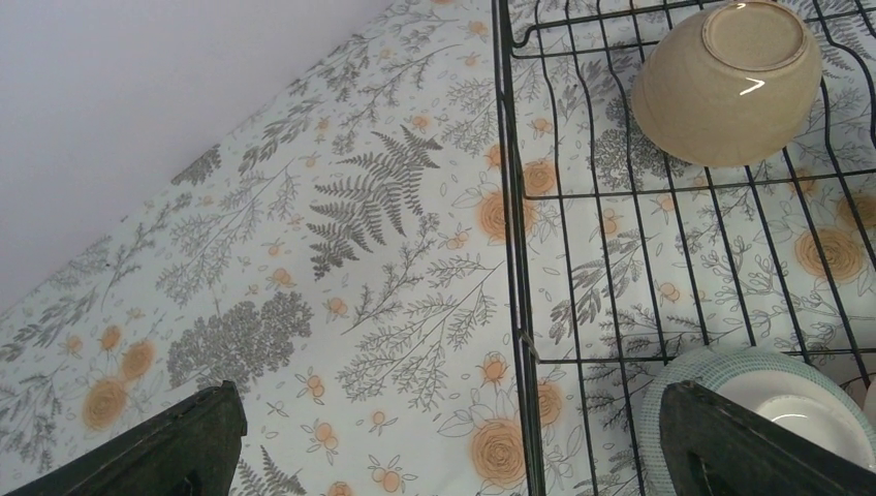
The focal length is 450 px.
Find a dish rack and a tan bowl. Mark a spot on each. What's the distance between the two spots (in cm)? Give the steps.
Dish rack: pixel (573, 45), depth ≈ 40.1 cm
Tan bowl: pixel (725, 87), depth ≈ 27.1 cm
Difference across the image ≈ 9.9 cm
Depth difference = 40.1 − 27.1 = 13.0 cm
Distance = √(difference across the image² + depth difference²) = √(9.9² + 13.0²) = 16.3 cm
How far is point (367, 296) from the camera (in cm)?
35.5
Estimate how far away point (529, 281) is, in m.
0.334
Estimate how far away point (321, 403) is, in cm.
33.1
